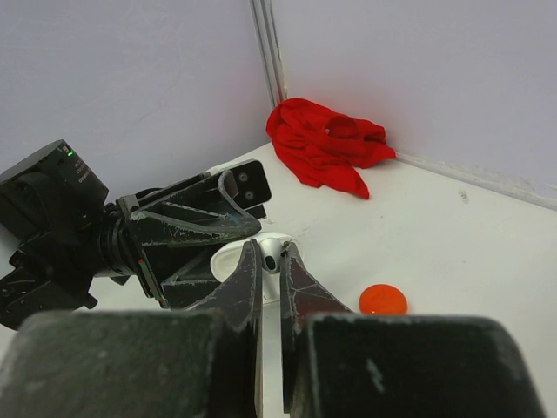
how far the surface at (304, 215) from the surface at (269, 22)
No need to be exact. 0.46 m.
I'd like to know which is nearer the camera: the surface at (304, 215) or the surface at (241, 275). The surface at (241, 275).
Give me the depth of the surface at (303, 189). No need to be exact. 0.60 m.
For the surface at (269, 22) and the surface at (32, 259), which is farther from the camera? The surface at (269, 22).
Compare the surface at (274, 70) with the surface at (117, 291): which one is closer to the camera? The surface at (117, 291).
